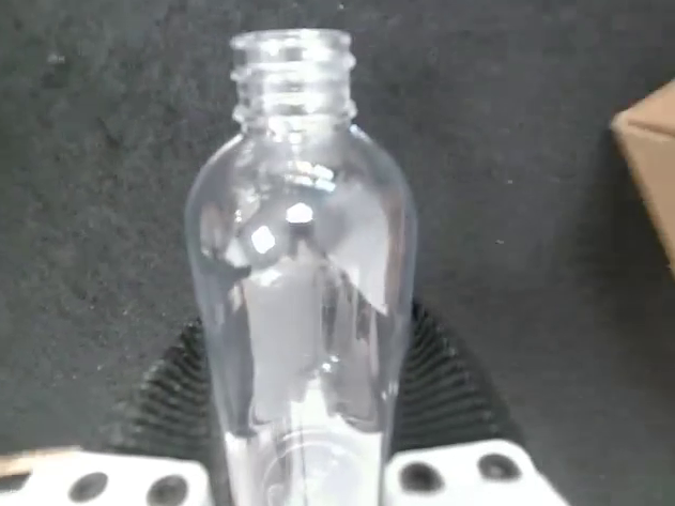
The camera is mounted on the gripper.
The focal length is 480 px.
**Question:** Camera-to-point at (120, 238) range?
A: 0.141 meters
B: 0.212 meters
**Answer:** A: 0.141 meters

**Question:** Depth estimate for the point at (29, 224), please.
A: 0.082 meters
B: 0.139 meters
**Answer:** B: 0.139 meters

**Question:** Distance of the point at (71, 147) from the lens?
A: 0.220 meters
B: 0.131 meters
C: 0.078 meters
**Answer:** B: 0.131 meters

**Question:** Along the viewing direction, how far away is the point at (557, 275)?
A: 0.108 meters
B: 0.077 meters
C: 0.151 meters
**Answer:** C: 0.151 meters

**Question:** Looking at this photo, what's the depth of the point at (647, 270)?
A: 0.149 meters
B: 0.075 meters
**Answer:** A: 0.149 meters

**Question:** Depth reading at the point at (179, 192)?
A: 0.137 meters
B: 0.239 meters
**Answer:** A: 0.137 meters

**Question:** What distance is there between the point at (29, 224) and the point at (120, 238)?
A: 0.037 meters
B: 0.026 meters
**Answer:** B: 0.026 meters

